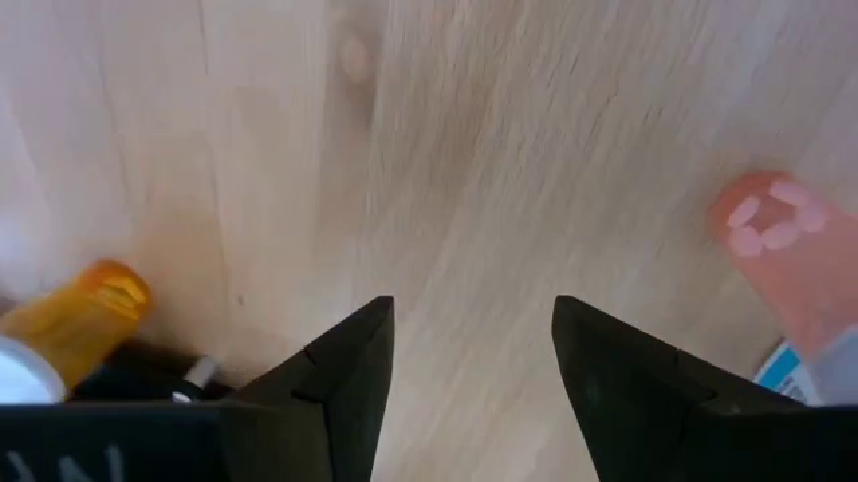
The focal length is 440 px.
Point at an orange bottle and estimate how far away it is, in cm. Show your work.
Position in the image: (67, 328)
Edge pixels: (47, 297), (90, 372)
Size in pixels = √((90 − 47)² + (372 − 297)²) = 86 px
Real size ≈ 4.2 cm
Depth = focal length × real size / size in pixels = 440 × 4.2 / 86 = 21.5 cm
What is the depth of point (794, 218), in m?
0.113
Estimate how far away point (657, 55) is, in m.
0.100
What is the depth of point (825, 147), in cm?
10.4
